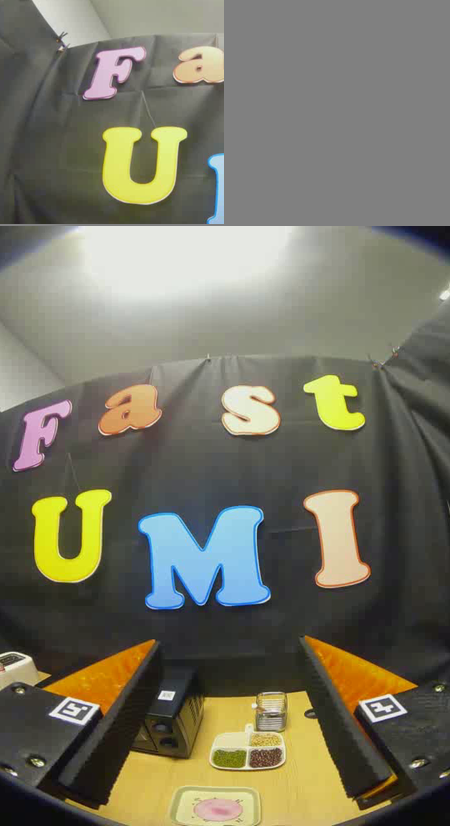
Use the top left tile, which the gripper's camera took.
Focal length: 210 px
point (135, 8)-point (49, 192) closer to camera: point (49, 192)
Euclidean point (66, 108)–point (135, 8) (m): 1.859
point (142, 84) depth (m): 0.968
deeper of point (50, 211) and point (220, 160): point (50, 211)
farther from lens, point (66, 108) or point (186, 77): point (66, 108)
